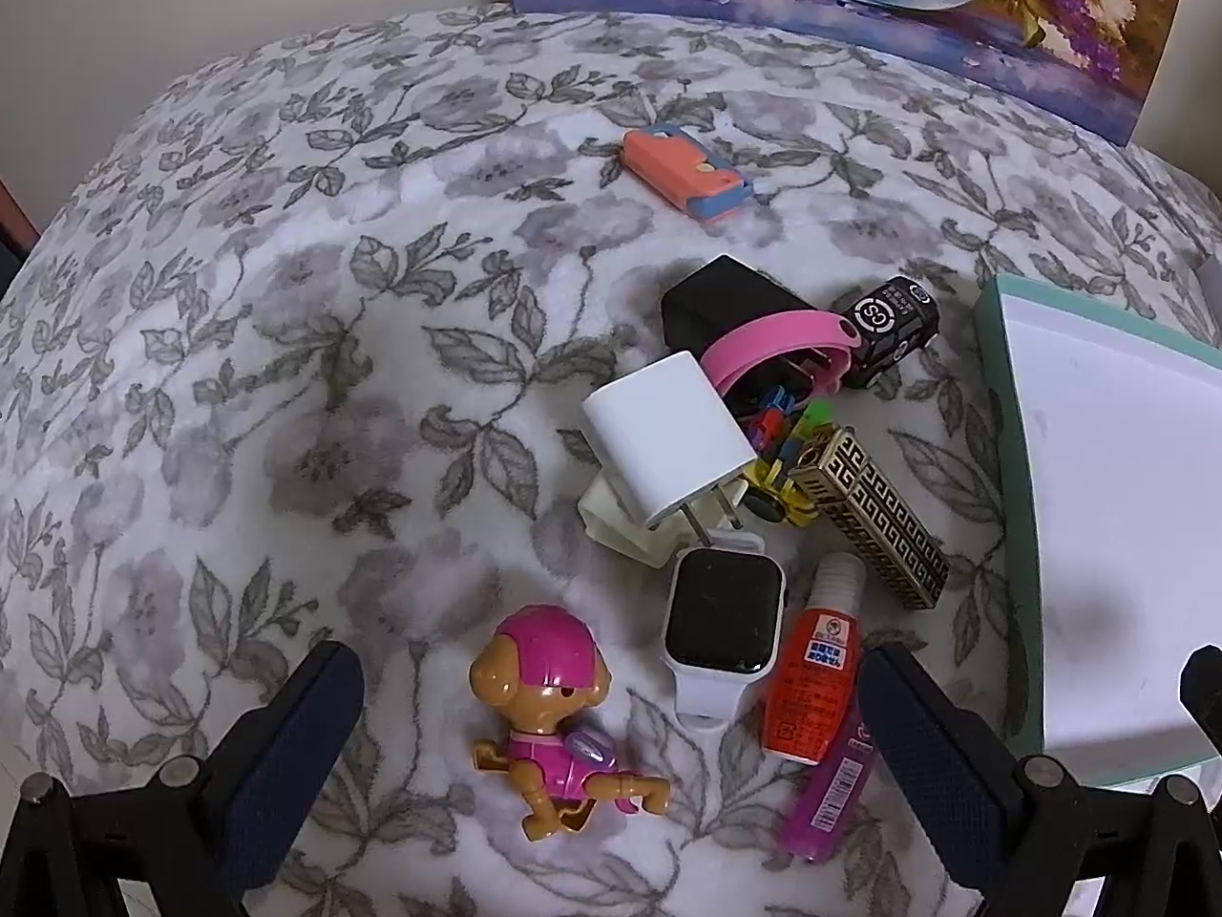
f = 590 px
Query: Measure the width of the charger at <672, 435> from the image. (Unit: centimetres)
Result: Approximately 4.4 centimetres.
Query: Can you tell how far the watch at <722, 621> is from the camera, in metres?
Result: Depth: 0.163 metres.
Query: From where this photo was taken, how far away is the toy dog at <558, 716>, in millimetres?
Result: Estimated at 176 millimetres.
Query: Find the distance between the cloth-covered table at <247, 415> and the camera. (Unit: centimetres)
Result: Its depth is about 25.2 centimetres.
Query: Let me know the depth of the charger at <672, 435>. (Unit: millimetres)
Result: The charger at <672, 435> sits about 176 millimetres away.
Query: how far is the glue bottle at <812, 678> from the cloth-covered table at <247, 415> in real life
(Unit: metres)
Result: Roughly 0.276 metres in a straight line.
